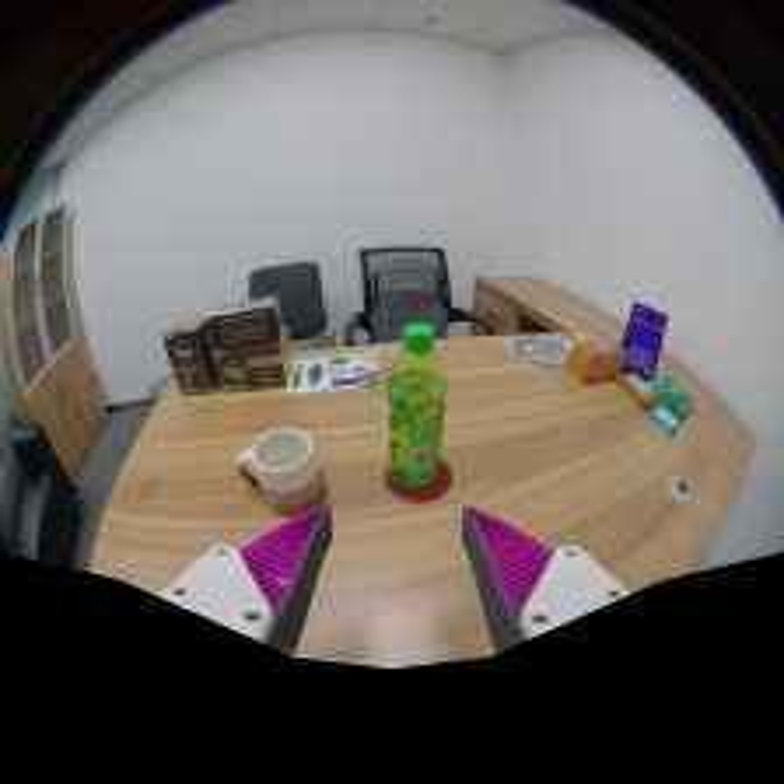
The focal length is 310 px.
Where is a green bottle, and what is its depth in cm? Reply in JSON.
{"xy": [418, 379], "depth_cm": 28.8}
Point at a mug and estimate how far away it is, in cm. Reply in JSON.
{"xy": [274, 460], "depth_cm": 35.8}
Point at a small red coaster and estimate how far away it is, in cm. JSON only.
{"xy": [442, 484], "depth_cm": 37.2}
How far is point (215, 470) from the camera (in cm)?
38.8
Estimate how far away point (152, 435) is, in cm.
44.2
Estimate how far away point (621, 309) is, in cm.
101.0
